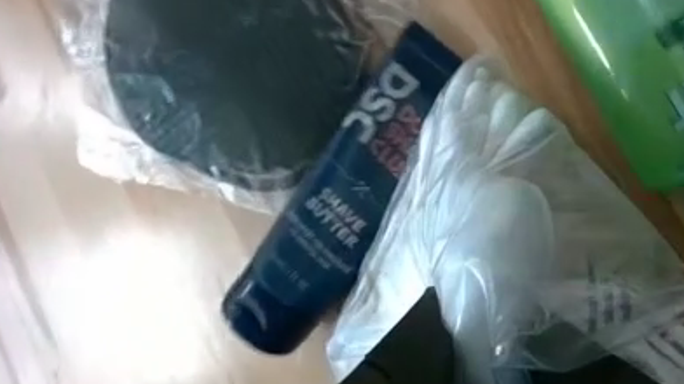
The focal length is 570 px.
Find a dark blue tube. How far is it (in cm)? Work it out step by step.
Location: (299, 280)
Opposite edges: (252, 345), (450, 51)
Size in the image = √((450 - 252)² + (345 - 51)²) = 354 px
Physical size ≈ 10.2 cm
Depth = focal length × physical size / size in the image = 570 × 10.2 / 354 = 16.4 cm
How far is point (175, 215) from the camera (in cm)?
21.9
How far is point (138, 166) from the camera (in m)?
0.21
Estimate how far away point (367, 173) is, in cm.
15.5
